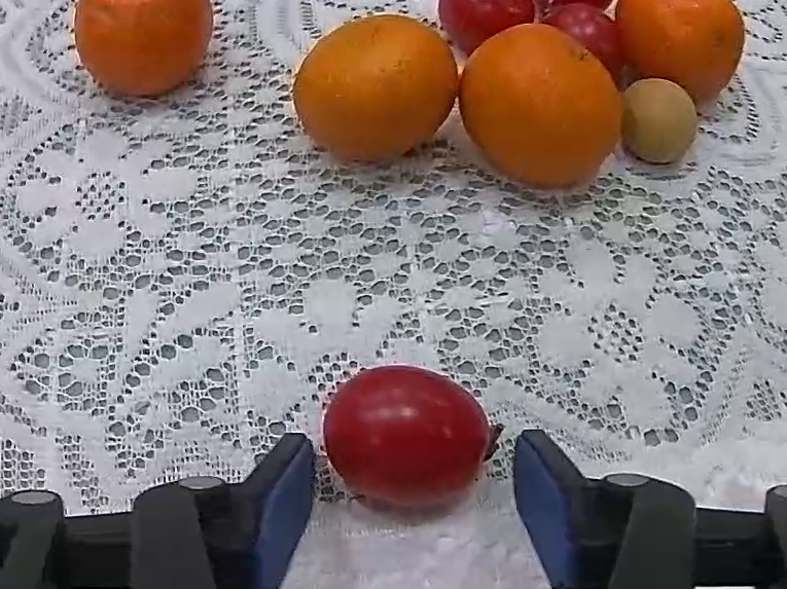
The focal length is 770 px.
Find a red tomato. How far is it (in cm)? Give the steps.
Location: (406, 436)
Opposite edges: (325, 411), (482, 461)
Size in the image = sqrt((482 - 325)**2 + (461 - 411)**2) = 165 px
Physical size ~ 3.2 cm
Depth = focal length * physical size / size in the image = 770 * 3.2 / 165 = 14.9 cm
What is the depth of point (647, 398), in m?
0.192
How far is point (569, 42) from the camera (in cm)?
20.8
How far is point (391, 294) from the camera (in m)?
0.202
